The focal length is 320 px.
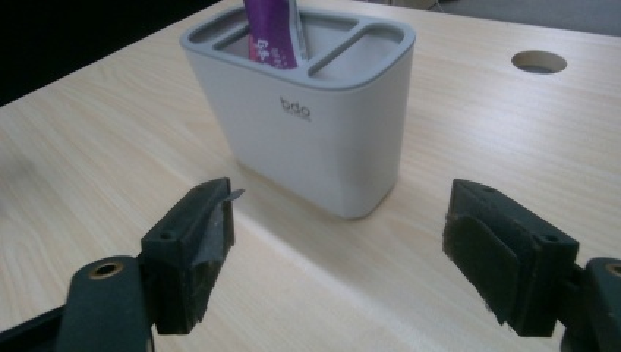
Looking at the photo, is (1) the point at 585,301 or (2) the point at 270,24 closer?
(1) the point at 585,301

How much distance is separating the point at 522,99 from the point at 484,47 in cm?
10.3

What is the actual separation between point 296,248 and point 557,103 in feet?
0.885

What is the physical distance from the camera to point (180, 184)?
283 mm

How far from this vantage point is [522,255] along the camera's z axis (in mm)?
68

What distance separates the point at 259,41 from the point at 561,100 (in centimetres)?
27.6

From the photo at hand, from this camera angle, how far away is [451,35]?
1.300ft

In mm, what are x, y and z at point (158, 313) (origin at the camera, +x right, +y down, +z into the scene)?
(-33, 30, 68)

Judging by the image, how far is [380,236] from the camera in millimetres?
221

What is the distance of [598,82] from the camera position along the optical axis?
0.977 feet

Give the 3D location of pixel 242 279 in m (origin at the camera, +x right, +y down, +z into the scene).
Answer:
(-0.045, 0.069, 0.213)

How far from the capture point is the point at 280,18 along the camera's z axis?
20.2cm

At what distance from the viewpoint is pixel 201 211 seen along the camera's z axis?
0.078 m

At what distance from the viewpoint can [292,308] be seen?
195 mm

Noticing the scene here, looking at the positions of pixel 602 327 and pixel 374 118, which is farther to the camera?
pixel 374 118

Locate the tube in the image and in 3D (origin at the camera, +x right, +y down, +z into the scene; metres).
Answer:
[271,34], at (-0.025, -0.092, 0.207)

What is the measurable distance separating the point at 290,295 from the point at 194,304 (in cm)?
14.0

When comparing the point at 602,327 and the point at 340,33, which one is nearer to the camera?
the point at 602,327
